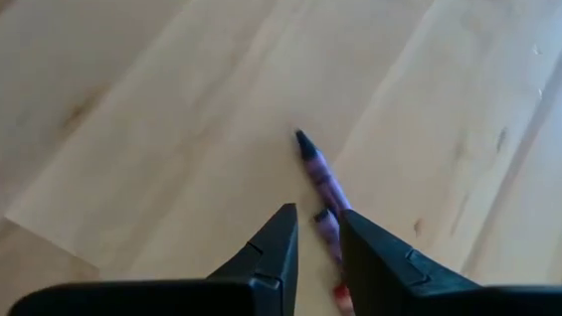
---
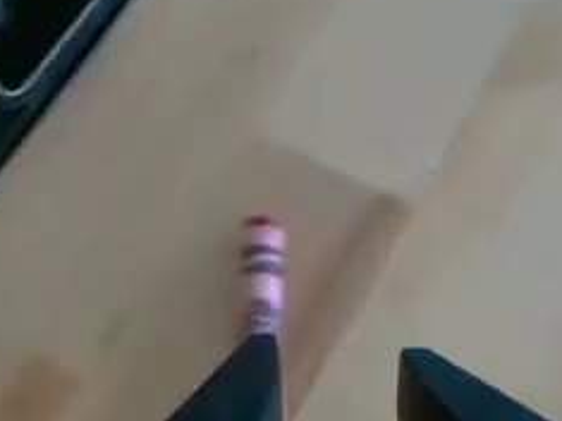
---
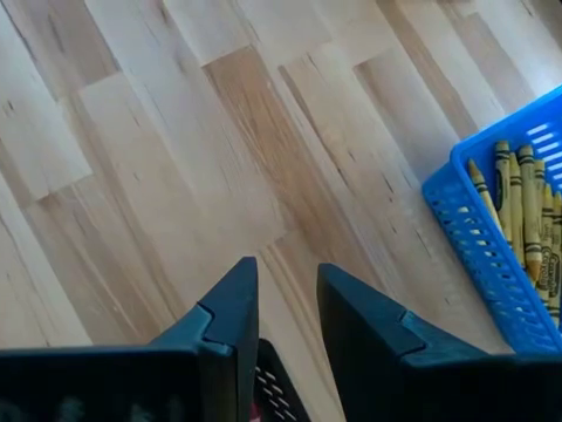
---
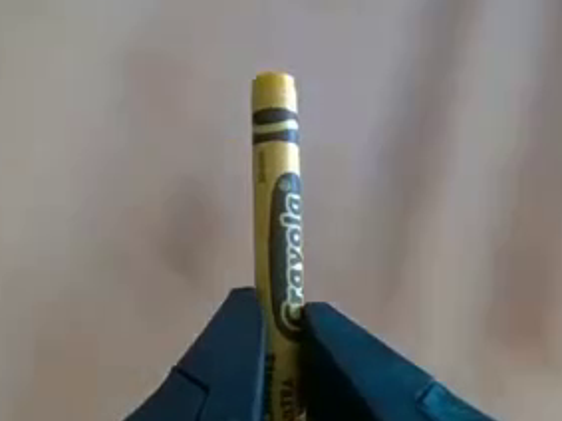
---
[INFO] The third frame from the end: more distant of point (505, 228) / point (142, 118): Point (142, 118)
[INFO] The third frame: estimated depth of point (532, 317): 211 mm
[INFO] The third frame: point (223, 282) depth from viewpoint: 87 mm
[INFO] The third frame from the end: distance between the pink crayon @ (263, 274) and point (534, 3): 92 mm
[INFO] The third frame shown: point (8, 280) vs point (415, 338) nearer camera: Point (415, 338)
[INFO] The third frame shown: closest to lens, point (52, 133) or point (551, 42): Point (52, 133)
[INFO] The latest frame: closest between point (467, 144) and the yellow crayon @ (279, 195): The yellow crayon @ (279, 195)
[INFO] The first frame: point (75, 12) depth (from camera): 128 mm
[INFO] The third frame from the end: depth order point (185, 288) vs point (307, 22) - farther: Point (307, 22)
